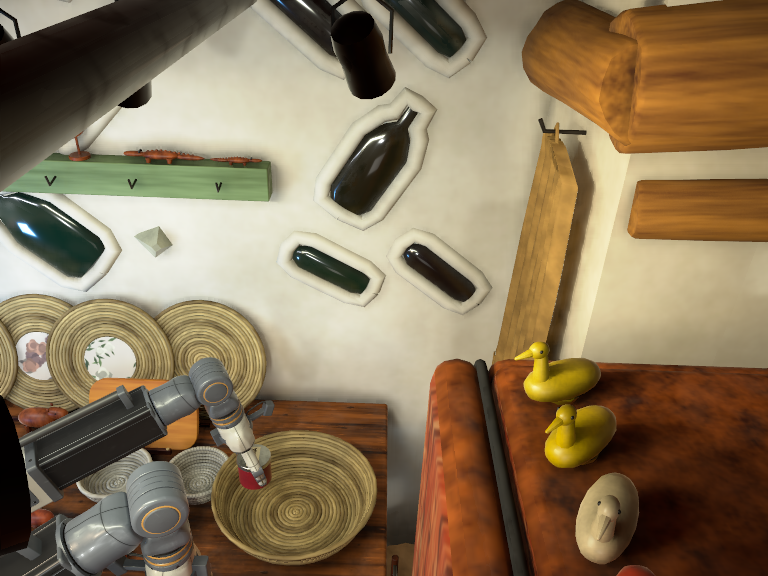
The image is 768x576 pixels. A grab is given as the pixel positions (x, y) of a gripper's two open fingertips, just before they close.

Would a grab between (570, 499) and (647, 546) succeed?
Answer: Yes

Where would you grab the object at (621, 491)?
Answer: [[569, 499], [647, 537]]

